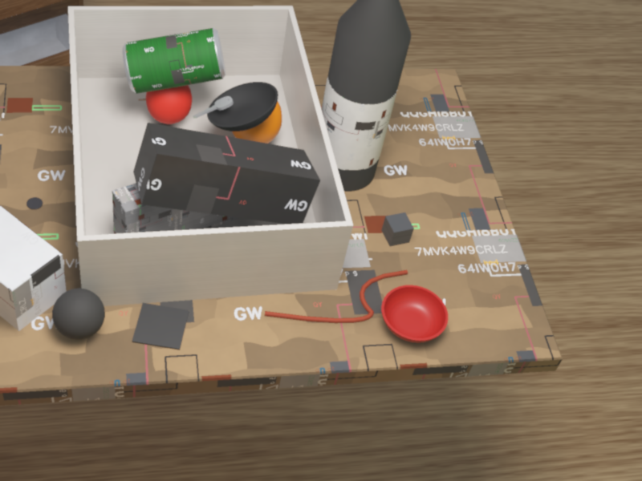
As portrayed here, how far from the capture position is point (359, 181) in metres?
1.246

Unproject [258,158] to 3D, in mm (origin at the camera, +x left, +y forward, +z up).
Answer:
(72, 1085, 95)

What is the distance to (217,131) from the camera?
1290mm

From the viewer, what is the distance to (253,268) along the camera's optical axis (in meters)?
1.083

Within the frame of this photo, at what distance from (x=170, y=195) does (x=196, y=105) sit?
306mm

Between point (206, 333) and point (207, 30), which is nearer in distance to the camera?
point (206, 333)

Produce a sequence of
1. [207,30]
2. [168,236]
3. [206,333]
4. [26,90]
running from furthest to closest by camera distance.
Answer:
1. [26,90]
2. [207,30]
3. [206,333]
4. [168,236]

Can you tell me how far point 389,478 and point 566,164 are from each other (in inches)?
40.77

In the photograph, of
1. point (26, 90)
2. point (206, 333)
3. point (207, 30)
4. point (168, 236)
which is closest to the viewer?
point (168, 236)

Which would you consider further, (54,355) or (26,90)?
(26,90)

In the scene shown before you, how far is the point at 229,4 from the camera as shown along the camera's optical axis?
2.653m

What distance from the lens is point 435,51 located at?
2.647 m

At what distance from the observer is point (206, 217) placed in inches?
45.51

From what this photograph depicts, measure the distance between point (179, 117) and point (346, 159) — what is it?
0.234 m

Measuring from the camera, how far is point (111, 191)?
3.916ft

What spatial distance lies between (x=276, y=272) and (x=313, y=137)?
19.8 centimetres

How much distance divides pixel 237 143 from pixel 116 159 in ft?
0.710

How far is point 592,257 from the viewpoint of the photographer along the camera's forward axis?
2.224 m

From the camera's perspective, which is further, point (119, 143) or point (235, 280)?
point (119, 143)

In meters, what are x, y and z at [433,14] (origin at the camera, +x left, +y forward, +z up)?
(-0.330, 2.758, 0.661)

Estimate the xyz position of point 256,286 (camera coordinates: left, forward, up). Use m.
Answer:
(0.076, 1.112, -0.054)

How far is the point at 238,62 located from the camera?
1.353 meters

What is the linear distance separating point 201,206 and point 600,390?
1.221 metres
